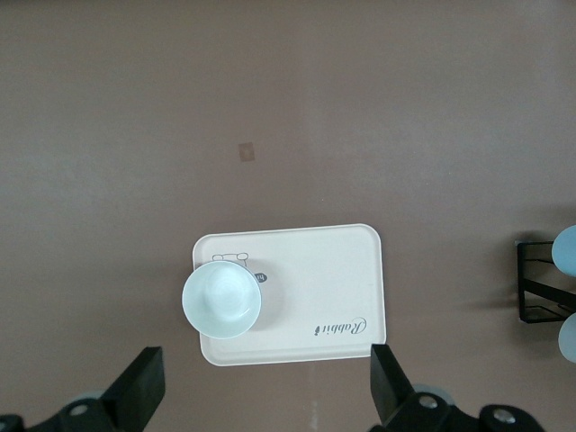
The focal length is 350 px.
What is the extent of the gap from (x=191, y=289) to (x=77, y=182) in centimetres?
26.9

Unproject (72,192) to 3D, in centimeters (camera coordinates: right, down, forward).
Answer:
(-36.5, -4.6, 57.9)

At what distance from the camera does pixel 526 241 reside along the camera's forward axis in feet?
1.85

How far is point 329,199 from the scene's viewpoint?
56.9 cm

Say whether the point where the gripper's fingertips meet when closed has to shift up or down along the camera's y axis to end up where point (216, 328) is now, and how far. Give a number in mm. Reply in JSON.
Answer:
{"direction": "down", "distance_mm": 106}

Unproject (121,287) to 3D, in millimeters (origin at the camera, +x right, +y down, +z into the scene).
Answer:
(-285, 114, 585)

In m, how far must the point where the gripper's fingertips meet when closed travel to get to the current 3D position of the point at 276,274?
0.41

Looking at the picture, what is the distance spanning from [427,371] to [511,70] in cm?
50.8

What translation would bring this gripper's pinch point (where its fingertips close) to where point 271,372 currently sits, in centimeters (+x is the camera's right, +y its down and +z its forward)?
(-2.3, 19.4, 42.1)

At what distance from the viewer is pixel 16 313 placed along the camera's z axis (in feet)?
1.94

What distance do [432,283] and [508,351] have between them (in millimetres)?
172

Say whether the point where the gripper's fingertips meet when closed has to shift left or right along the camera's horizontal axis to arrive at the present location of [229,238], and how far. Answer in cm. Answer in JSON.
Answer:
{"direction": "left", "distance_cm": 9.0}

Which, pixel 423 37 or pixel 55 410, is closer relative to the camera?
pixel 423 37

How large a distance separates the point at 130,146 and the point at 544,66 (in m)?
0.68

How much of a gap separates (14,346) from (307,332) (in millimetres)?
502

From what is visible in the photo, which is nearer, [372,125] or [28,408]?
[372,125]

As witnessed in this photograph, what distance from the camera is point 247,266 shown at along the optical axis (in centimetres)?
57.6

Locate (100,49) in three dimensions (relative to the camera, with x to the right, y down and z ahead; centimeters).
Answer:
(-31.2, -27.8, 56.5)

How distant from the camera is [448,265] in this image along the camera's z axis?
57.1cm

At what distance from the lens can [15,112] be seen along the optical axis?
574mm

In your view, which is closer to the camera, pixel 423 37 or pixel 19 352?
pixel 423 37

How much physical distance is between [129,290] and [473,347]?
585 mm

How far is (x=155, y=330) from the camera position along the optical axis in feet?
1.93

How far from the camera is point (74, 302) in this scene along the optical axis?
0.59 metres

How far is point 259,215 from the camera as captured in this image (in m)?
0.57
